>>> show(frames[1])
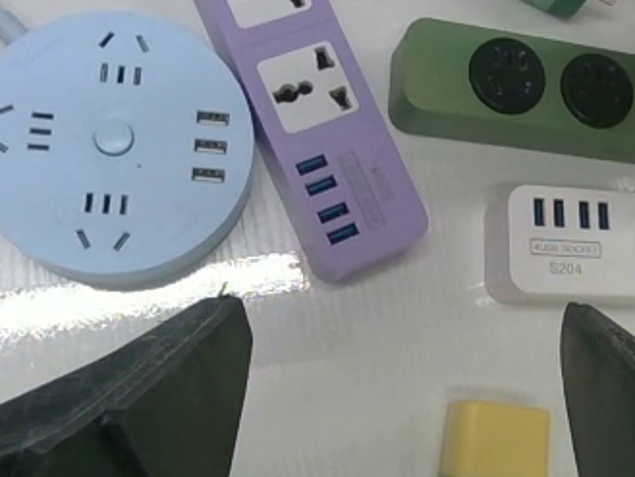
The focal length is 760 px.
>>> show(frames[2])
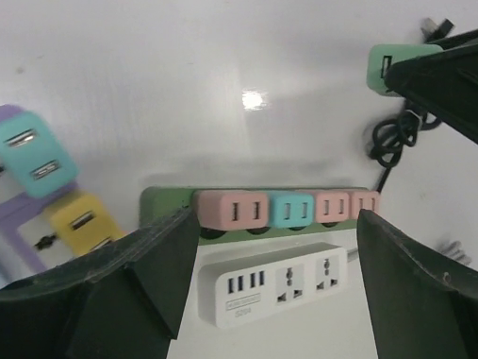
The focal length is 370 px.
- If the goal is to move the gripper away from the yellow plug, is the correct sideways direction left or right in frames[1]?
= left
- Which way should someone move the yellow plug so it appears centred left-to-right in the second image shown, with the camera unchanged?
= right
